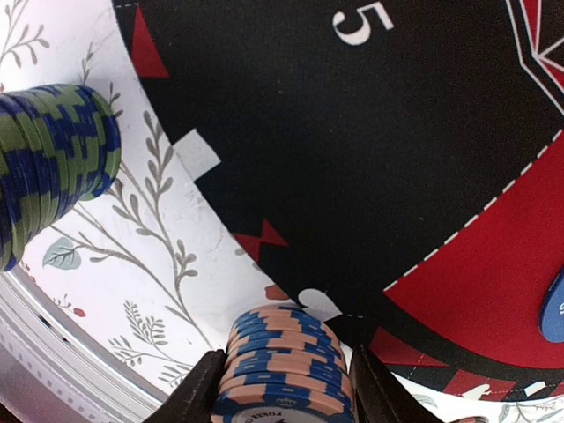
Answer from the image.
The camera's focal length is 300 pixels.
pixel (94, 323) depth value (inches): 4.6
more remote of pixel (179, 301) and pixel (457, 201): pixel (179, 301)
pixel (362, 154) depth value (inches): 2.8
